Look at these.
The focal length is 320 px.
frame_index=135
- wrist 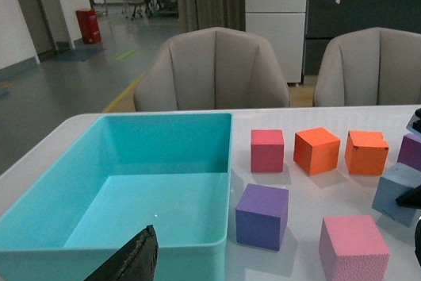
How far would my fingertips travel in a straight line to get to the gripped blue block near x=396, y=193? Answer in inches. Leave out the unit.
15.2
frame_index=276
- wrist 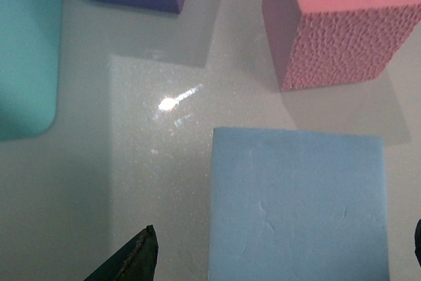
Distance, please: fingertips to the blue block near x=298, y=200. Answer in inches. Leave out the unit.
0.4
